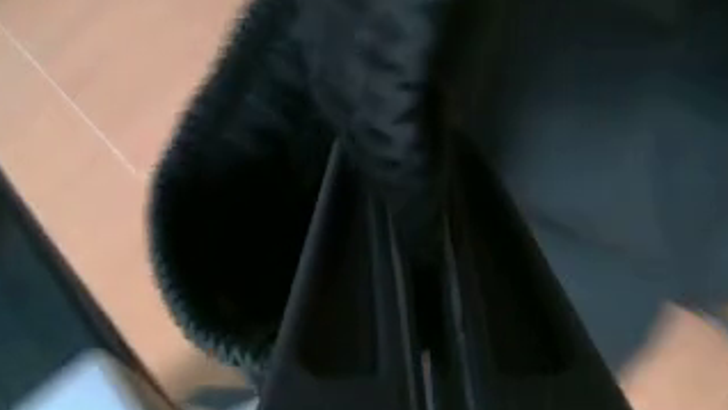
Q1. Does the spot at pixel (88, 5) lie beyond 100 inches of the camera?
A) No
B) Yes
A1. A) No

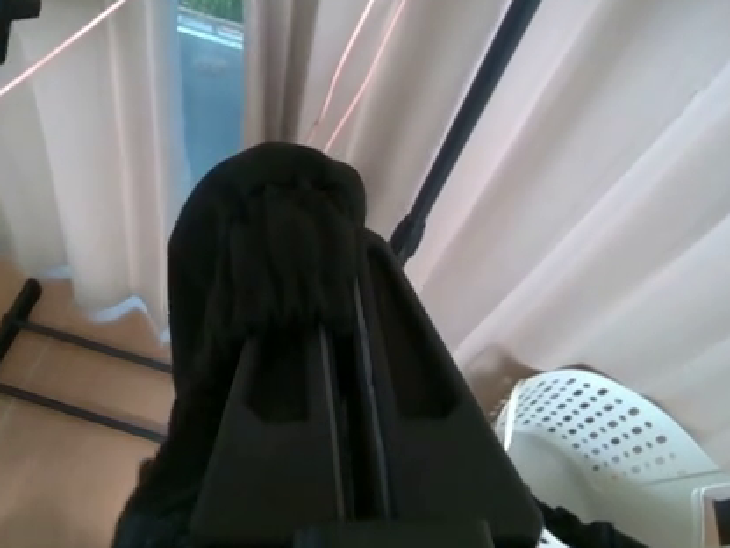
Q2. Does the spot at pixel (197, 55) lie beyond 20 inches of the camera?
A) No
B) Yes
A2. B) Yes

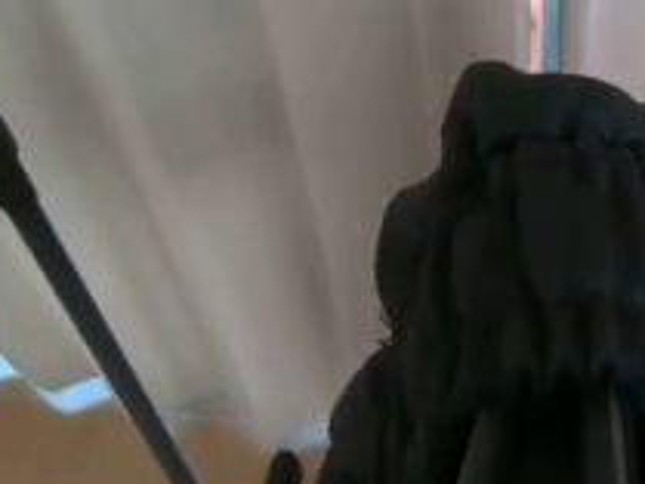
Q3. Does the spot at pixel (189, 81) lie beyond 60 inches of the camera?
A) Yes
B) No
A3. B) No

